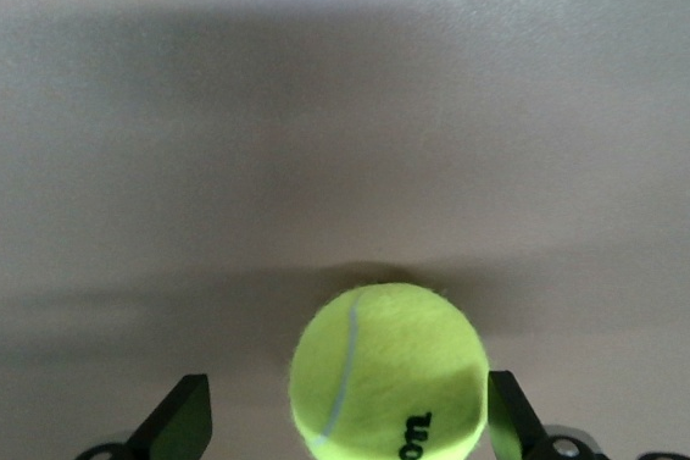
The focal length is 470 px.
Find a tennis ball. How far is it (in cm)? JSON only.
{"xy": [387, 386], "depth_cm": 13.0}
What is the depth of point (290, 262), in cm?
17.2
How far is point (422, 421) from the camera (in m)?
0.130
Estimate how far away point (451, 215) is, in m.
0.168
